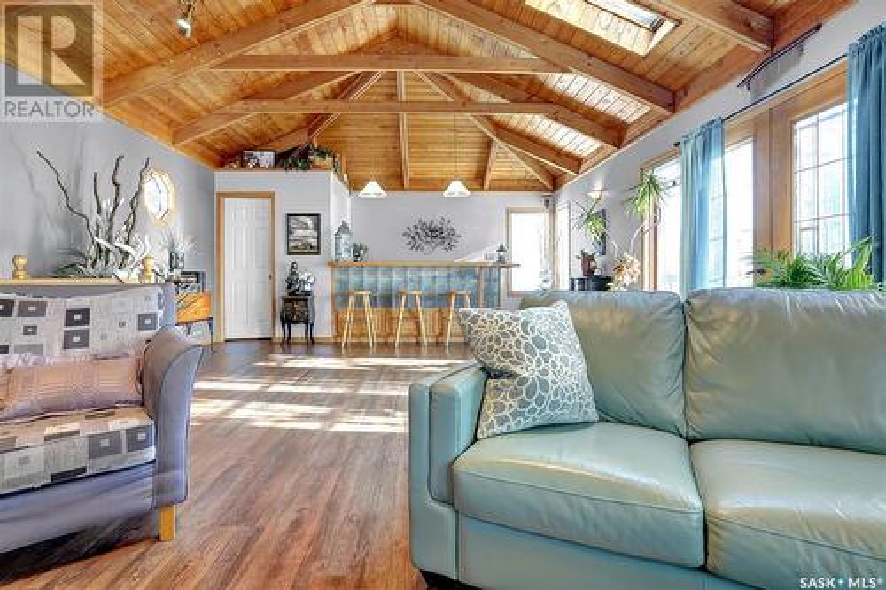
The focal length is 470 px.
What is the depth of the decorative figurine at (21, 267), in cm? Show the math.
Edge pixels: (20, 254), (20, 280)
Real size ≈ 18.8 cm
Apparent size = 280 − 254 = 26 px
Depth = focal length × real size ÷ apparent size = 470 × 18.8 ÷ 26 = 339.8 cm
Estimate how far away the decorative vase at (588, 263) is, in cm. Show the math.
Edge pixels: (584, 250), (588, 276)
Real size ≈ 36.1 cm
Apparent size = √((588 − 584)² + (276 − 250)²) = 26 px
Depth = focal length × real size ÷ apparent size = 470 × 36.1 ÷ 26 = 652.6 cm
